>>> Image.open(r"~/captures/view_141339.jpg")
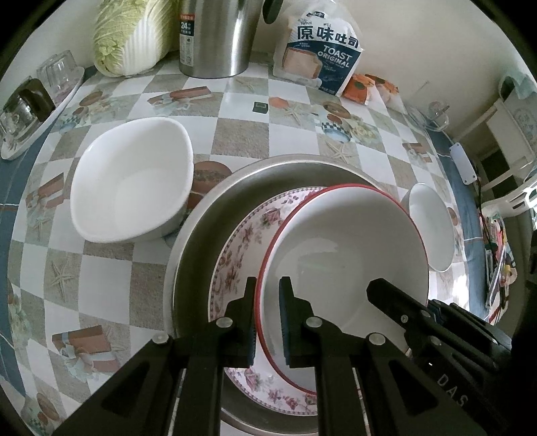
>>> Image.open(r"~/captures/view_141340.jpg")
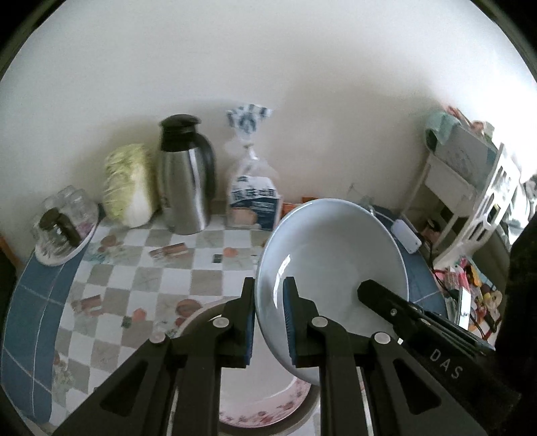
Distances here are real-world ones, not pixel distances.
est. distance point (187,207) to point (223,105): 10.1 inches
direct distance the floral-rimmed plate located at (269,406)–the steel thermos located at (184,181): 17.4 inches
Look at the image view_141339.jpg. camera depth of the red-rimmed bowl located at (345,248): 5.9 inches
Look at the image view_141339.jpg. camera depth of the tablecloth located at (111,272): 6.1 inches
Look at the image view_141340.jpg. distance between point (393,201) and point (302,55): 23.9 inches
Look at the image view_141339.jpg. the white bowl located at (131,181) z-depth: 7.2 inches
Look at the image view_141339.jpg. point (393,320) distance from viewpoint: 4.5 inches
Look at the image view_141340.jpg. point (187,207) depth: 17.6 inches
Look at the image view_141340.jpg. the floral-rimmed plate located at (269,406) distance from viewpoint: 8.5 inches
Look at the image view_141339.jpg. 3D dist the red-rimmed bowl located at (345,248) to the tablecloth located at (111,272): 8.4 inches
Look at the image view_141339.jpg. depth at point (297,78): 11.1 inches
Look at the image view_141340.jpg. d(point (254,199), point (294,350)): 16.2 inches
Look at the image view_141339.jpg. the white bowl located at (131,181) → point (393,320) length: 10.7 inches
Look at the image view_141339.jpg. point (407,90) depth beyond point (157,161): 6.5 inches
